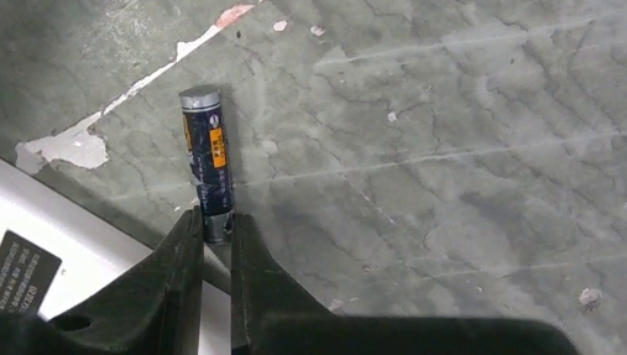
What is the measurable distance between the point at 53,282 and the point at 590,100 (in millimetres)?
145

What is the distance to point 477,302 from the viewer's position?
160mm

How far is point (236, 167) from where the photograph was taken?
145 mm

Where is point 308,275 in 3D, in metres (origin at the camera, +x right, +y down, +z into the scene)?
(-0.002, 0.028, 0.158)

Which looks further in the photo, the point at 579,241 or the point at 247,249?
the point at 579,241

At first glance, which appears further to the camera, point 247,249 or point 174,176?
point 174,176

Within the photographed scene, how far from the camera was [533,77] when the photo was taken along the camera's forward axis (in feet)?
0.45

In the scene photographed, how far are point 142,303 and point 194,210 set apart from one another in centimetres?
6.0

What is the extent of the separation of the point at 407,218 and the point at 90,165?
89 mm

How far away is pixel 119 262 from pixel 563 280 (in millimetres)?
120

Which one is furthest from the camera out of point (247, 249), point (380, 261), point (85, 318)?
point (380, 261)

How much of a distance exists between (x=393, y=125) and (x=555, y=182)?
0.143 feet

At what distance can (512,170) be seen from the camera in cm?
14.4

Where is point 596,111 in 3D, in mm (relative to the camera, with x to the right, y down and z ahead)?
(68, -16, 139)

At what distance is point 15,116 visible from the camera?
141 mm

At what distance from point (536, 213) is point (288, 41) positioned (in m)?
0.08

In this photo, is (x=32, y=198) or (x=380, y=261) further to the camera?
(x=380, y=261)

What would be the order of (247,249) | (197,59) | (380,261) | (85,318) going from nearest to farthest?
(85,318), (247,249), (197,59), (380,261)

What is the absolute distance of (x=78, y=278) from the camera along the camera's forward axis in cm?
14.0

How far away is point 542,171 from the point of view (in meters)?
0.14

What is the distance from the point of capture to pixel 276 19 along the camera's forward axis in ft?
0.43

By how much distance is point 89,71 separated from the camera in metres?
0.14

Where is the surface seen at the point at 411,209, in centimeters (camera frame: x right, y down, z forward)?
(2.5, 0.8, 14.9)
